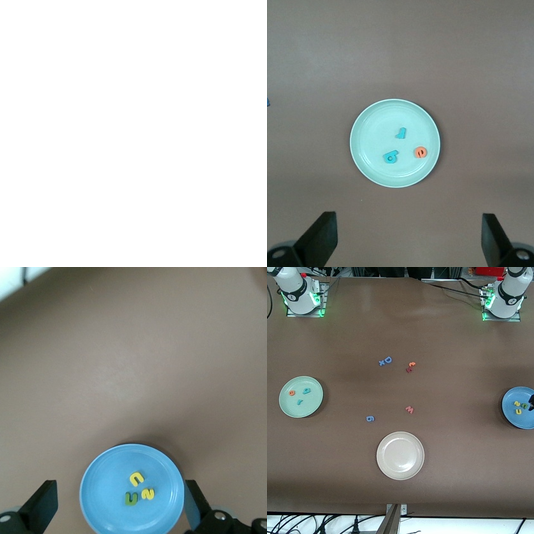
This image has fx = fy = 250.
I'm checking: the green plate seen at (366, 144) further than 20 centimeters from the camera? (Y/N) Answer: Y
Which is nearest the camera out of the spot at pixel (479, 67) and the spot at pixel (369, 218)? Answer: The spot at pixel (479, 67)
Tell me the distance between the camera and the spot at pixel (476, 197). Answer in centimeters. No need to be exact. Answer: Roughly 56 centimeters
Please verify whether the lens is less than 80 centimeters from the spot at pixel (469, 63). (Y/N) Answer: Y
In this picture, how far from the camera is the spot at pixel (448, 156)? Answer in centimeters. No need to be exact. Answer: Roughly 56 centimeters
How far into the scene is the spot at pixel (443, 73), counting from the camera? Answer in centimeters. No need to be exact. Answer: Roughly 53 centimeters
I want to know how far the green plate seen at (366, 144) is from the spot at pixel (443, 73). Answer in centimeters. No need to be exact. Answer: Roughly 23 centimeters
